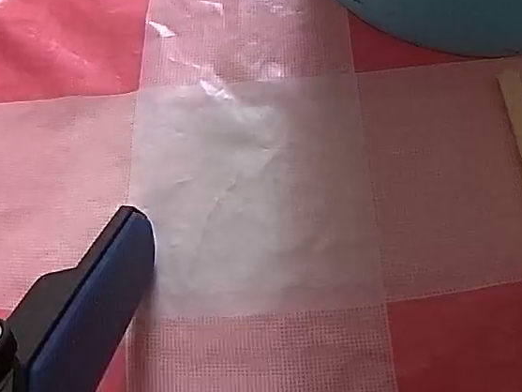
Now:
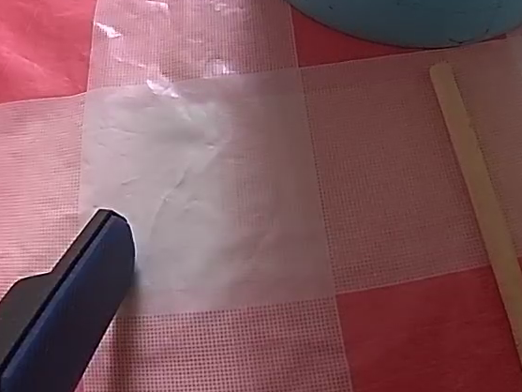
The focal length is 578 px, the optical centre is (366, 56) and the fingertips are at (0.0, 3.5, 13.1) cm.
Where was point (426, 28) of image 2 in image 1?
[484, 37]
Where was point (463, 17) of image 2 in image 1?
[521, 27]
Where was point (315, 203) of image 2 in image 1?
[370, 210]
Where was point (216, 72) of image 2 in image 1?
[271, 75]
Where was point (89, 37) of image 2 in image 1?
[141, 35]
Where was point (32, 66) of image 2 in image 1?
[82, 61]
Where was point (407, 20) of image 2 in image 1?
[465, 29]
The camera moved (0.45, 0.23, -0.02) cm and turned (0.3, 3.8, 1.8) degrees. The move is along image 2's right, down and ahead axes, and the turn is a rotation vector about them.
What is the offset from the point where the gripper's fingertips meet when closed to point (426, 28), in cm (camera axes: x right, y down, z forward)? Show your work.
In image 1: (484, 37)
Lens distortion: small
Corrected for the turn = (484, 37) rotated by (-0.3, -3.8, -1.8) degrees = (444, 37)
Parallax in x = 444 - 426 = 18 px
Pixels from centre = 444 - 366 = 78 px
Depth = (focal length × move right - pixels from centre × move ahead) / parallax = (578 × 0.45 - 78 × (-0.02)) / 18 = (260.1 - (-1.56)) / 18 = 261.66 / 18 = 14.5 cm
Right of the camera = (x - centre x) × depth / focal length = (426 - 366) × 14.5 / 578 = 1.5 cm
Down from the camera = (y - centre y) × depth / focal length = (28 - 56) × 14.5 / 578 = -0.7 cm
From the fingertips = (right, down, depth) - fingertips = (1.5, -0.7, 14.5) - (0.0, 3.5, 13.1) = (1.5, -4.2, 1.4) cm
Between the fingers? no
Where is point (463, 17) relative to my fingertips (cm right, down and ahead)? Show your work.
In image 1: (521, 27)
Lens distortion: too large to triangulate
Depth ≈ 13.7 cm
Right of the camera = (x - centre x) × depth / focal length = (463 - 366) × 13.7 / 578 = 2.3 cm
Down from the camera = (y - centre y) × depth / focal length = (17 - 56) × 13.7 / 578 = -0.9 cm
From the fingertips = (right, down, depth) - fingertips = (2.3, -0.9, 13.7) - (0.0, 3.5, 13.1) = (2.3, -4.4, 0.6) cm
Between the fingers? no
